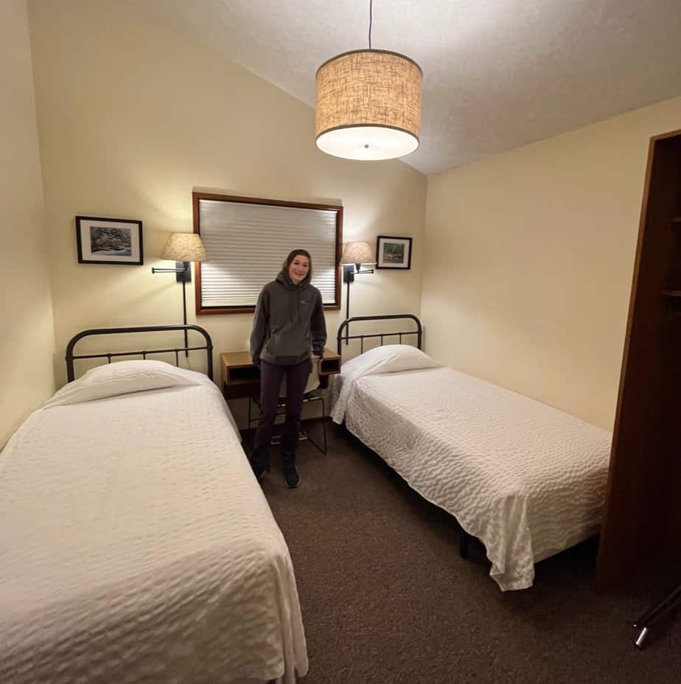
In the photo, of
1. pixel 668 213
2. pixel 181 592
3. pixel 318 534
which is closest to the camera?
pixel 181 592

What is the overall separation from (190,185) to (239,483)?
7.58 ft

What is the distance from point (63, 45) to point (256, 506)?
120 inches

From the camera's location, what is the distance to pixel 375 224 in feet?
11.9

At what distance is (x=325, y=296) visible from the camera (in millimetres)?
3508

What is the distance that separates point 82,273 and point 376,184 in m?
2.44

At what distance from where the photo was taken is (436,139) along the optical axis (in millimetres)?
3062

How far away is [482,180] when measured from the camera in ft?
10.6

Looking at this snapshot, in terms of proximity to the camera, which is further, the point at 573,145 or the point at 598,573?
the point at 573,145

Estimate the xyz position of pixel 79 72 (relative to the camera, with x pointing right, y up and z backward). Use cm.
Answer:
(-167, 172, -255)

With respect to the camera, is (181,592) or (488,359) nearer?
(181,592)

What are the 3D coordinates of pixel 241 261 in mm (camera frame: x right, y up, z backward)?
(-789, 642, -3174)

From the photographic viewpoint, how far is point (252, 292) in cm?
326

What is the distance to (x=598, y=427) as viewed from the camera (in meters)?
2.37

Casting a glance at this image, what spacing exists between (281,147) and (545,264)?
2.18m

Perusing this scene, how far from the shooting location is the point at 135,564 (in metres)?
1.13

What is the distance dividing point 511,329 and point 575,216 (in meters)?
0.90

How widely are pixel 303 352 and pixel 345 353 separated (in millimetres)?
1104

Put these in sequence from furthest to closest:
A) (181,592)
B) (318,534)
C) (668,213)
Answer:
1. (318,534)
2. (668,213)
3. (181,592)

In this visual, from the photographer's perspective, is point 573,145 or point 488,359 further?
point 488,359

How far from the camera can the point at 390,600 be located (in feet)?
5.82

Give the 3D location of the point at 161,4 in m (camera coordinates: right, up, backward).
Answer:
(-1.14, 2.16, -2.54)

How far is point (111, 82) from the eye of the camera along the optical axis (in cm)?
264
